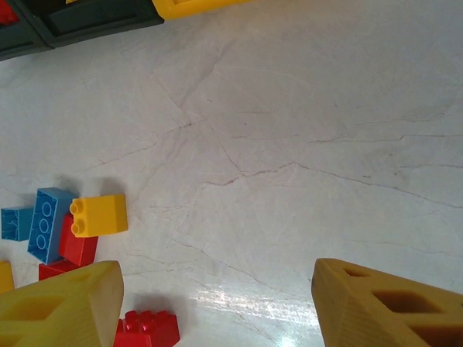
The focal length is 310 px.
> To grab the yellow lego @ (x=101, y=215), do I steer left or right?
My answer: left.
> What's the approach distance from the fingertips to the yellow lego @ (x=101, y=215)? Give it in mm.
That'd be 133 mm.
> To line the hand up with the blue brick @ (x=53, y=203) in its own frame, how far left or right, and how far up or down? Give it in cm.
The in-plane displacement from the gripper axis to the blue brick @ (x=53, y=203) amounts to 14.9 cm to the left and 8.5 cm down.
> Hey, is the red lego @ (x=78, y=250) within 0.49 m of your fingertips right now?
Yes.
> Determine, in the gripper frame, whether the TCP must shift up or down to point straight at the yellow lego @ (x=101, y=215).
In the tool frame, pointing straight at the yellow lego @ (x=101, y=215) requires the gripper to move down.
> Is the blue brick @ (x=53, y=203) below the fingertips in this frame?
No.
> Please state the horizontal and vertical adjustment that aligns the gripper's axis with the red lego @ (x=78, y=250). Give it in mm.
In the gripper's frame, pointing the fingers straight at the red lego @ (x=78, y=250) calls for a shift of 119 mm to the left and 115 mm down.
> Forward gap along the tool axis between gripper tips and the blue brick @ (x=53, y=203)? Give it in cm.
Estimated 16.6 cm.
